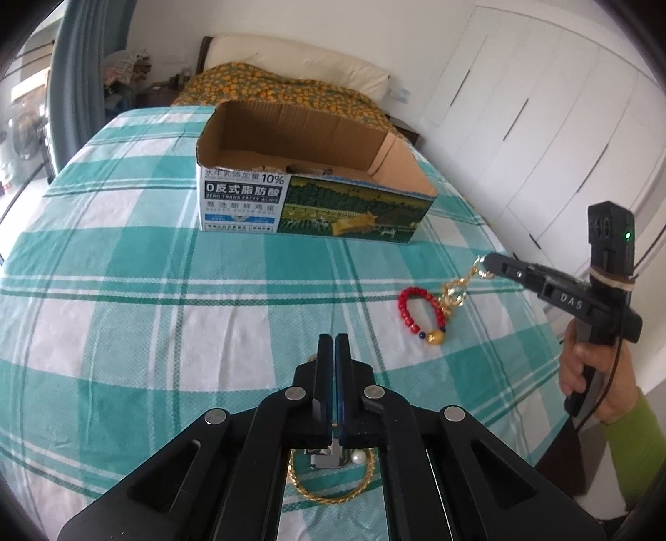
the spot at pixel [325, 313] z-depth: 24 centimeters.
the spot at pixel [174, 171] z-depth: 30 centimeters.
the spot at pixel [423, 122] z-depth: 240 centimeters.
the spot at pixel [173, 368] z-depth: 16 centimeters.
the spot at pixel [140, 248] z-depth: 21 centimeters.
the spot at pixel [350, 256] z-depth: 30 centimeters.
